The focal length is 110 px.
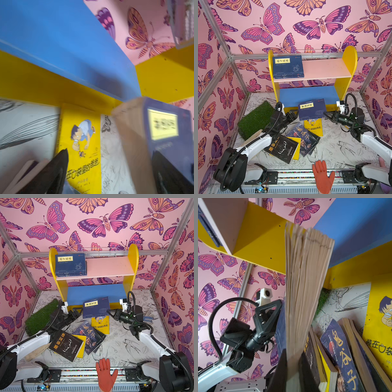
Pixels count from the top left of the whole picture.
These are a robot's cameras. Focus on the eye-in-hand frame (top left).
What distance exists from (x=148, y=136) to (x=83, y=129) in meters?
0.24

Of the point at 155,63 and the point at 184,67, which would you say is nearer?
the point at 184,67

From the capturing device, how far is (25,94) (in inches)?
9.39

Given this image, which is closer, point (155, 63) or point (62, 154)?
point (62, 154)

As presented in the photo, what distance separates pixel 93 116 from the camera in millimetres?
352

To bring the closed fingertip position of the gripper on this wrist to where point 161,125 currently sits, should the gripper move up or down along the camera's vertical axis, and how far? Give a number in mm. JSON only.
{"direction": "up", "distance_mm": 19}

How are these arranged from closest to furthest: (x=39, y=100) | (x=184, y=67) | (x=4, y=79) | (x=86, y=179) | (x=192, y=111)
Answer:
(x=4, y=79) → (x=39, y=100) → (x=86, y=179) → (x=184, y=67) → (x=192, y=111)

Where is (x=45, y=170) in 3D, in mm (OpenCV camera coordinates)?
(-33, 45, 76)

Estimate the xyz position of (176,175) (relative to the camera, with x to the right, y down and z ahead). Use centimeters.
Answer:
(4.7, 4.3, 6.0)

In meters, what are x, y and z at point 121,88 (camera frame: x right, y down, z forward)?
(0.068, -0.024, 0.295)

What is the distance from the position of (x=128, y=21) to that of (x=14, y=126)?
1.574ft

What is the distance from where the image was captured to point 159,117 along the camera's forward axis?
0.11 meters

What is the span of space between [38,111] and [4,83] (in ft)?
0.25

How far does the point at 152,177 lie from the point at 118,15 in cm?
47.3

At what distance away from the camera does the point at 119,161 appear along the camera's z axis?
441 millimetres

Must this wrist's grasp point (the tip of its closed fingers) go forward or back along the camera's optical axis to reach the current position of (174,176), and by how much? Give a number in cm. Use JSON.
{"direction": "back", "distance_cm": 3.5}

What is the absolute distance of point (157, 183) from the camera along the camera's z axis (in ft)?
0.27

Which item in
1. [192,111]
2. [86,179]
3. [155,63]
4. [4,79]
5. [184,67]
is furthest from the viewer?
[192,111]

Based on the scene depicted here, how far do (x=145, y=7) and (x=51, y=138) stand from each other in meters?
0.50

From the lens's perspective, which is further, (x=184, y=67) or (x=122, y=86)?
(x=184, y=67)

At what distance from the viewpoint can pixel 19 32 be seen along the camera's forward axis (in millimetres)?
120

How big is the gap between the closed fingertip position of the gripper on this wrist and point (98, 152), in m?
0.26

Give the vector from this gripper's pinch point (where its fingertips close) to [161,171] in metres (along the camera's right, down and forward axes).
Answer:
(0.036, 0.000, -0.022)

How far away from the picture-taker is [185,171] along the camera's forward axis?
160 millimetres

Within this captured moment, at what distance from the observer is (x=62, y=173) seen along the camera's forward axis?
89 mm

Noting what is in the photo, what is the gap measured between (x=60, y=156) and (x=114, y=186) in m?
0.39

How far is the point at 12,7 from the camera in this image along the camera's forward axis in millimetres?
121
